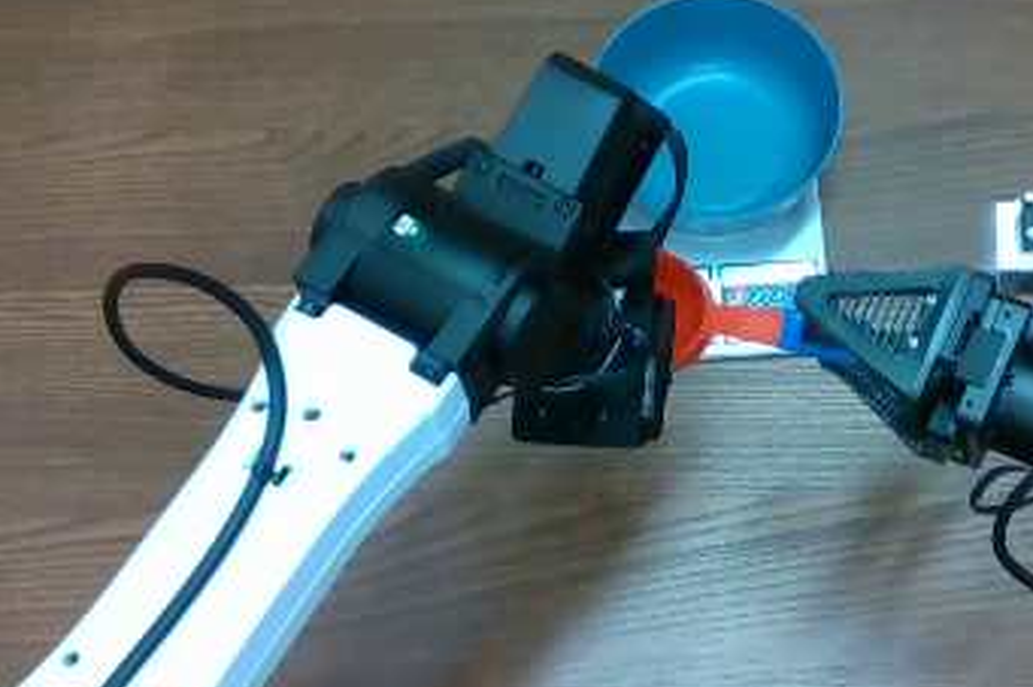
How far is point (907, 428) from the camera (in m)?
0.717
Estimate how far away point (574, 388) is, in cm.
61.9
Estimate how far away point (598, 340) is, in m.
0.595
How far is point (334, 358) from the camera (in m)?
0.451
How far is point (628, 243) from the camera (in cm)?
64.4
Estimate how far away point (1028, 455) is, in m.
0.643
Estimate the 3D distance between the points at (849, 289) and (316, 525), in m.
0.295
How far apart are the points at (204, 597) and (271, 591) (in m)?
0.019
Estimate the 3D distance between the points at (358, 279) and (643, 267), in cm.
19.8
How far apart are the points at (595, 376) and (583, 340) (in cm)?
3.5
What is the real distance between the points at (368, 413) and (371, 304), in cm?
3.8
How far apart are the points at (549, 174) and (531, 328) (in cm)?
7.3
